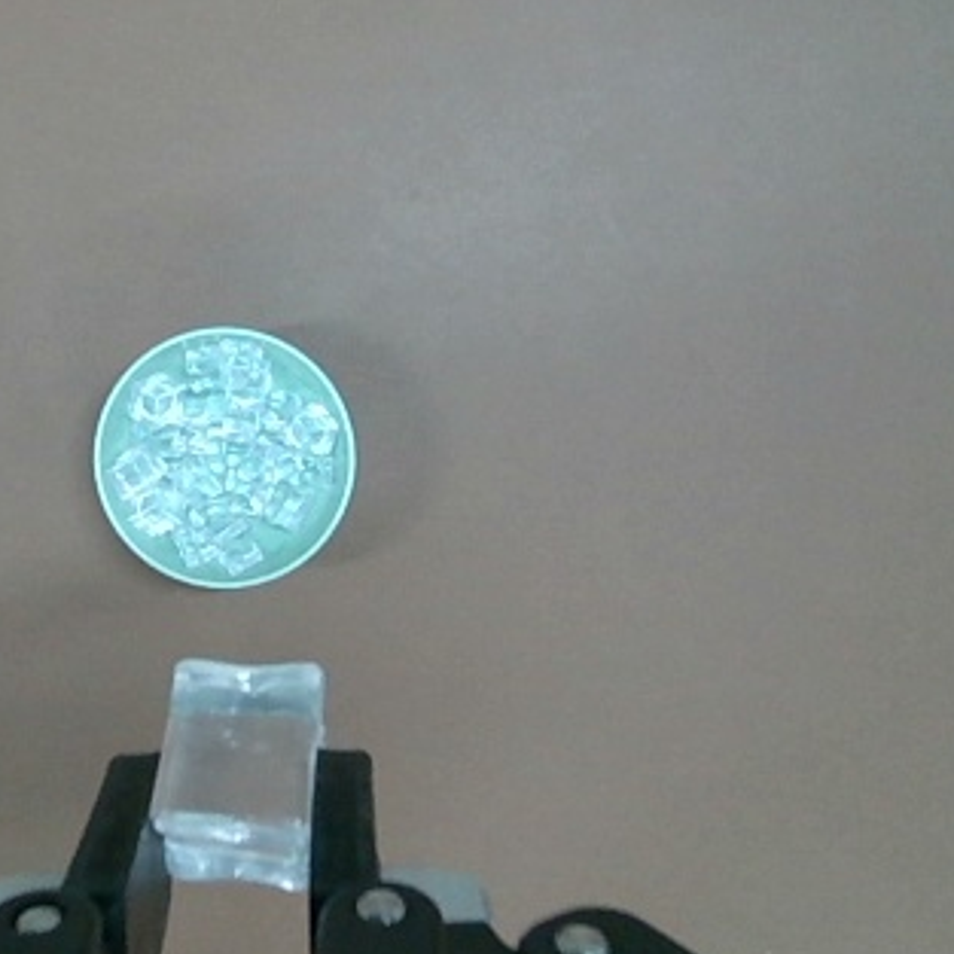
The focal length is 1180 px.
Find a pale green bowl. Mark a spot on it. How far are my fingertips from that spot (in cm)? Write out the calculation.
Where the fingertips would meet: at (237, 818), depth ~ 16.4 cm
Pale green bowl: at (227, 455), depth ~ 62.7 cm
Ahead = object depth - fingertip depth = 62.7 - 16.4 = 46.3 cm
Right of the fingertips ~ -3.6 cm
Down from the fingertips ~ -2.4 cm
Straight-line distance = sqrt(ahead**2 + right**2 + down**2) = sqrt(46.3**2 + (-3.6)**2 + (-2.4)**2) = 46.5 cm
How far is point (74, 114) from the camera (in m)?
0.654
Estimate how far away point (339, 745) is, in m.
0.662
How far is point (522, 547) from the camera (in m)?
0.657
